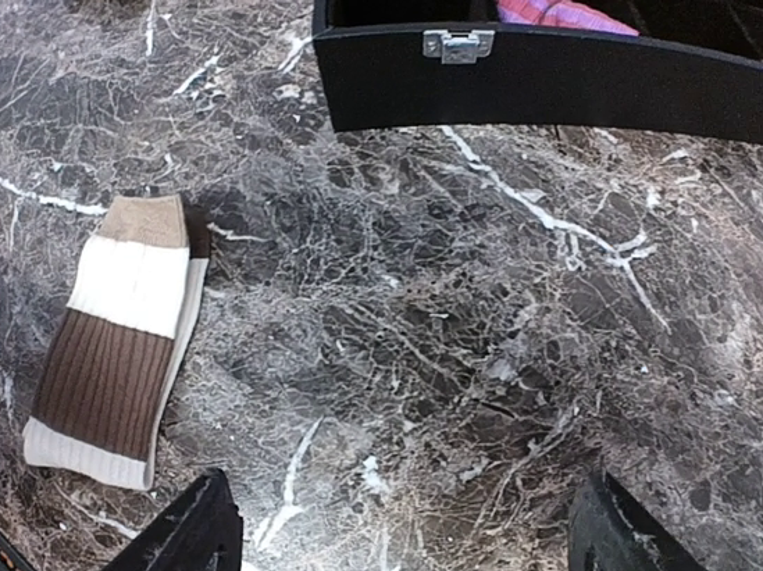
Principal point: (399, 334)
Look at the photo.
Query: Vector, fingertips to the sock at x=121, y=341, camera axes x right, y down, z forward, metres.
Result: -0.143, -0.027, 0.135
